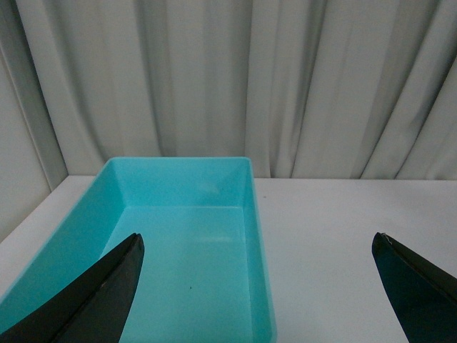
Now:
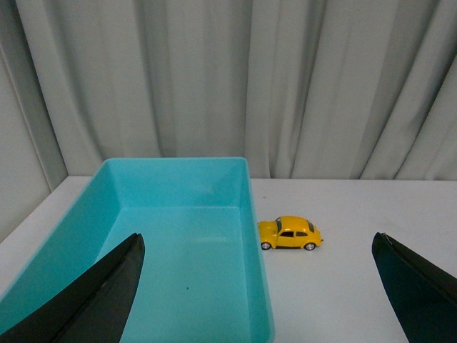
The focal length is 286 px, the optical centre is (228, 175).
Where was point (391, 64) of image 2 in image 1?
[392, 64]
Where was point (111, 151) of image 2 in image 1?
[111, 151]
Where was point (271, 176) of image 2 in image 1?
[272, 175]
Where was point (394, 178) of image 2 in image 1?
[395, 177]
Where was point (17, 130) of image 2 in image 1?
[17, 129]
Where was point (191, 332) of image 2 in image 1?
[193, 332]
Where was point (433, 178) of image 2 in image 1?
[434, 177]
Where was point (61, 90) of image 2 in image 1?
[62, 89]
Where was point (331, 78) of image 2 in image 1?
[332, 78]
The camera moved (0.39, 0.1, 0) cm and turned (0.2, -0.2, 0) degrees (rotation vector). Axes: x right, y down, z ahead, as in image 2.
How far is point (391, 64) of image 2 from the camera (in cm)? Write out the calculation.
In image 1: (392, 64)
Lens distortion: small
Without the rotation = (392, 64) rotated by (-0.2, 0.2, 0) degrees = (393, 65)
Parallax in x = 393 - 391 = 2 px, too small to triangulate
Depth by eye ≈ 49.2 cm
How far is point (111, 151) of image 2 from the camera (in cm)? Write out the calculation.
In image 1: (111, 151)
Lens distortion: small
Without the rotation = (111, 151) rotated by (-0.2, 0.2, 0) degrees = (112, 152)
Parallax in x = 112 - 111 = 1 px, too small to triangulate
Depth by eye ≈ 58.9 cm
